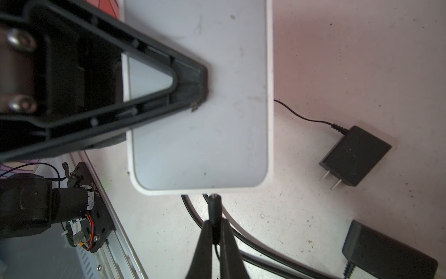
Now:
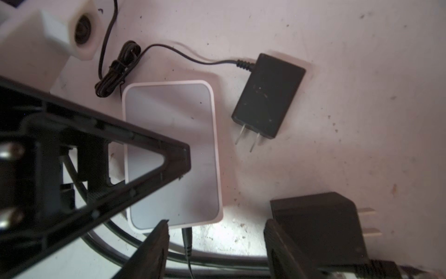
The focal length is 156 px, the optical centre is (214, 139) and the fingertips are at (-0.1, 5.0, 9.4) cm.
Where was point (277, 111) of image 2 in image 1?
[361, 169]
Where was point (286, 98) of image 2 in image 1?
[371, 162]
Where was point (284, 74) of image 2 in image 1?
[373, 145]
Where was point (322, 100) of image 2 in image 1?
[402, 170]
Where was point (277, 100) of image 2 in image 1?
[363, 161]
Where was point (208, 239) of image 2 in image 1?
[278, 242]
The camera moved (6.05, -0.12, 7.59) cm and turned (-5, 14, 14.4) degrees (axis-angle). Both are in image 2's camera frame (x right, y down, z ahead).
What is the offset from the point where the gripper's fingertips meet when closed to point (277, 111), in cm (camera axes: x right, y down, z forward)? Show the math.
Match in image 1: (361, 169)
Lens distortion: small
Without the rotation = (361, 169) rotated by (5, -14, -14.4) degrees = (302, 125)
Parallax in x = 302 − 277 = 25 px
Pixels from centre = 302 − 214 = 88 px
Depth = (focal length × move right − pixels from centre × move ahead) / parallax = (156 × 6.05 − 88 × 7.59) / 25 = (943.8 − 667.92) / 25 = 275.88 / 25 = 11.0 cm
Right of the camera ≈ 4.4 cm
Down from the camera ≈ -1.8 cm
Offset = (right, down, depth) − fingertips = (4.4, -1.8, 11.0) − (-0.1, 5.0, 9.4) = (4.5, -6.8, 1.6) cm
Would the fingertips close on that exact spot? no
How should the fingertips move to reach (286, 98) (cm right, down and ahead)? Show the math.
Match in image 1: (371, 162)
Lens distortion: small
Without the rotation = (371, 162) rotated by (5, -14, -14.4) degrees = (308, 117)
Parallax in x = 308 − 286 = 22 px
Pixels from centre = 308 − 214 = 94 px
Depth = (focal length × move right − pixels from centre × move ahead) / parallax = (156 × 6.05 − 94 × 7.59) / 22 = (943.8 − 713.46) / 22 = 230.34 / 22 = 10.5 cm
Right of the camera ≈ 4.9 cm
Down from the camera ≈ -2.5 cm
Offset = (right, down, depth) − fingertips = (4.9, -2.5, 10.5) − (-0.1, 5.0, 9.4) = (5.0, -7.5, 1.1) cm
Would the fingertips close on that exact spot? no
